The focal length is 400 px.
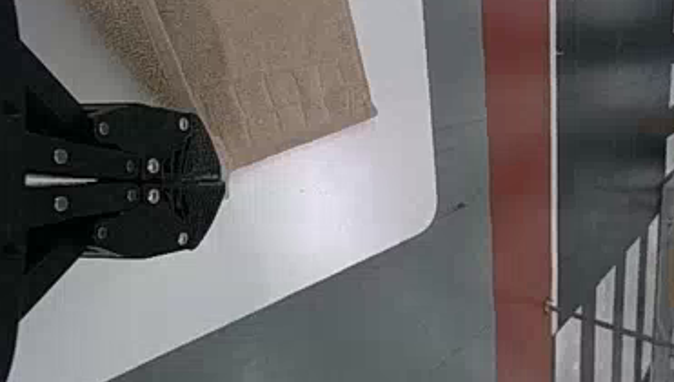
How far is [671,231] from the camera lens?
5567 millimetres

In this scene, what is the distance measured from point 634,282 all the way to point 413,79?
18.368 feet

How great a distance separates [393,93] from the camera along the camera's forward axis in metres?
0.458

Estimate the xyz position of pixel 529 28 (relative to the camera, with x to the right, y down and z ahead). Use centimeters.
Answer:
(118.6, -100.1, 233.1)

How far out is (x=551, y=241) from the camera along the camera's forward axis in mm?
2845

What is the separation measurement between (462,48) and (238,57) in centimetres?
181.6

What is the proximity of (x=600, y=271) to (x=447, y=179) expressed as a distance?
2.812m

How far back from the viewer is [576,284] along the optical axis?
3.305m

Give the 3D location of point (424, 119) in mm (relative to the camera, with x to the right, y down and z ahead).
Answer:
(112, -92, 497)

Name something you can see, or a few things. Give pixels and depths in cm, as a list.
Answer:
- towel (280, 62): 35.5 cm

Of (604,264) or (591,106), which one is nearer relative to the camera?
(591,106)

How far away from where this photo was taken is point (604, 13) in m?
3.165

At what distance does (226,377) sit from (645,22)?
513.8 cm

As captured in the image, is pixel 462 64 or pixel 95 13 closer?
pixel 95 13

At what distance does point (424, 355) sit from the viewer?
6.441ft

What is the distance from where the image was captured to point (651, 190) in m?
4.774

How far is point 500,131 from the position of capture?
2222mm
